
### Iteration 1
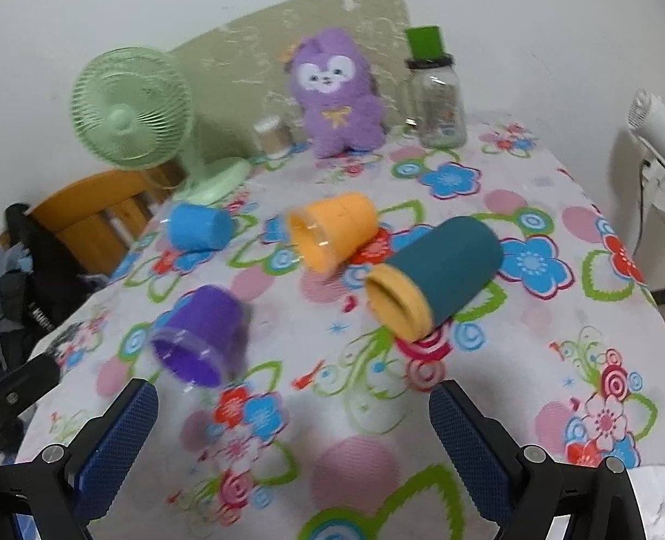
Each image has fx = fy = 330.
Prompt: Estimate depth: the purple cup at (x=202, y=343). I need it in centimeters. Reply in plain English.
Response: Approximately 22.7 cm.

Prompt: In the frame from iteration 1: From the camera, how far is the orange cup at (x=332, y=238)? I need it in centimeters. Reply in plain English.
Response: Its depth is about 29.1 cm.

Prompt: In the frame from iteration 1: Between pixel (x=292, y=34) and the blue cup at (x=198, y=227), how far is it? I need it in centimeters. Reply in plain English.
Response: Close to 39.2 cm.


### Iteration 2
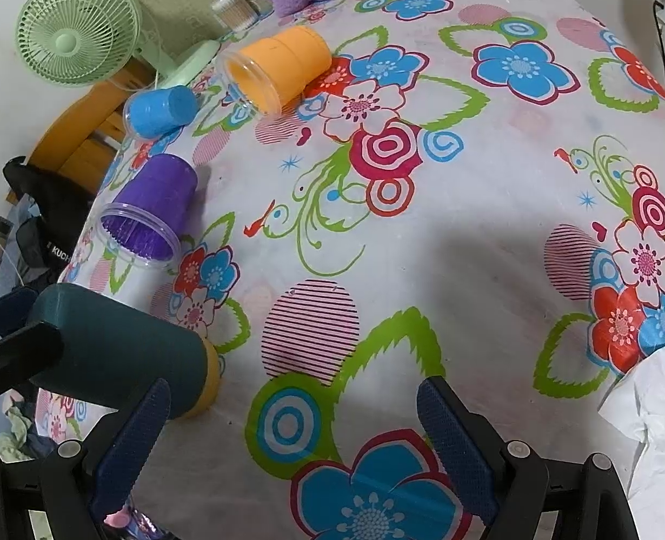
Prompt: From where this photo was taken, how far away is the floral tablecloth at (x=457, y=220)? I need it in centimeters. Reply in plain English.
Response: Roughly 16.0 cm.

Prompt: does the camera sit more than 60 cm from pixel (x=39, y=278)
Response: Yes.

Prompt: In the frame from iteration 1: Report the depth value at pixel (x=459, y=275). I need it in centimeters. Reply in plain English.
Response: Approximately 23.3 cm.

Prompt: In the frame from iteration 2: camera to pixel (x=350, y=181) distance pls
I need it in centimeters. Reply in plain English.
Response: About 20.2 cm.

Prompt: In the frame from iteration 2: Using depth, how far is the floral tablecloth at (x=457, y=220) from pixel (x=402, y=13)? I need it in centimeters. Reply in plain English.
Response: Looks like 26.9 cm.

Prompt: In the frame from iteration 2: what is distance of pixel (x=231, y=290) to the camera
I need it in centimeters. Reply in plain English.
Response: Estimated at 20.9 cm.

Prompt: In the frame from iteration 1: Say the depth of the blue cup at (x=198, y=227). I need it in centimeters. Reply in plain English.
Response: Close to 39.7 cm.

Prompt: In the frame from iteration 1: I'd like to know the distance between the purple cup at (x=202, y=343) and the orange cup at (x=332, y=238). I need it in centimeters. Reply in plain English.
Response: Estimated: 14.0 cm.

